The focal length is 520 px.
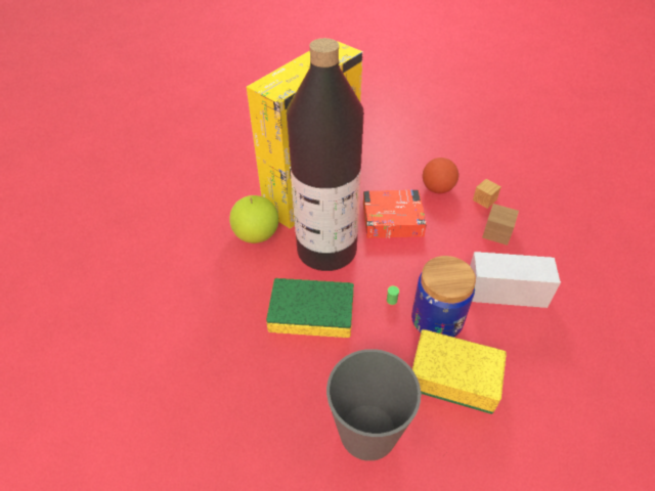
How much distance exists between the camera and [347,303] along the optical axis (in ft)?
2.171

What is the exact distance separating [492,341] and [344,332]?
0.614 ft

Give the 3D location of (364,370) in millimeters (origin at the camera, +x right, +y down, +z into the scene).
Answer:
(40, 133, 553)

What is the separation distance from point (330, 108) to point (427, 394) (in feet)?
1.116

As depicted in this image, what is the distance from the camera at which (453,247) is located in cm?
76.1

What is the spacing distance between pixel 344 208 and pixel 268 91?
17.1 cm

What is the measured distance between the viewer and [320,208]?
64.1 cm

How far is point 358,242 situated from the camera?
76.8 centimetres

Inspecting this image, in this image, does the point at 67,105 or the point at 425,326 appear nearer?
the point at 425,326

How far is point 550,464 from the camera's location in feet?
1.817

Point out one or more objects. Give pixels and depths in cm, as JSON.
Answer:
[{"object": "box", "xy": [394, 214], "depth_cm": 76.8}, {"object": "ball", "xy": [440, 175], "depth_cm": 79.6}, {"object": "cup", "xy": [373, 401], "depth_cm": 58.9}]

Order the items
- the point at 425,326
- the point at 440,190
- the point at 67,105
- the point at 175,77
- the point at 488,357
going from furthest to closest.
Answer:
1. the point at 175,77
2. the point at 67,105
3. the point at 440,190
4. the point at 425,326
5. the point at 488,357

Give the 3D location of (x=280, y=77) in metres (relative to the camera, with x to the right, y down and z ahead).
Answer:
(-0.059, -0.214, 0.663)

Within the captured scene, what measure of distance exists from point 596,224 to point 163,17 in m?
1.068

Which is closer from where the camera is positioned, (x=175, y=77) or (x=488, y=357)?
(x=488, y=357)

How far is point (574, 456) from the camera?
559mm

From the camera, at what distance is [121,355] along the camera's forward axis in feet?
2.118

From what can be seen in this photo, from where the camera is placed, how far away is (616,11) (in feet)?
4.153
